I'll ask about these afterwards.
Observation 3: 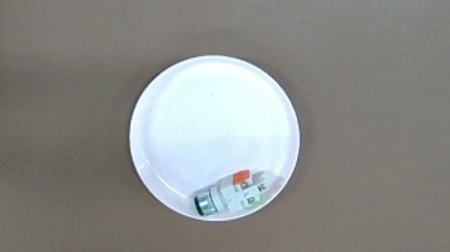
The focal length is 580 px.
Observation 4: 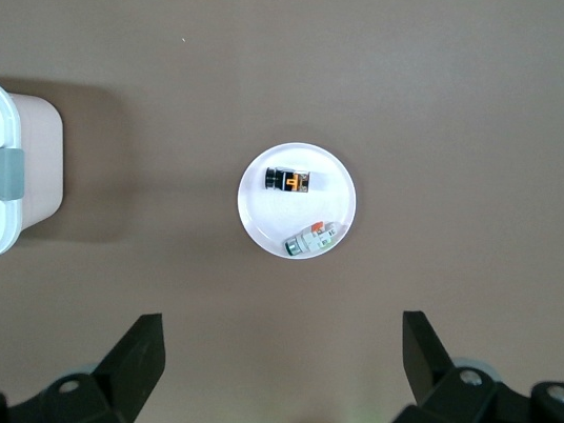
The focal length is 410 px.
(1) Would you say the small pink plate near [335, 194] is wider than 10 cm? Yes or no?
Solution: Yes
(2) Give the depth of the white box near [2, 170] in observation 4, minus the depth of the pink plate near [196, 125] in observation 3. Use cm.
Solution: -13.8
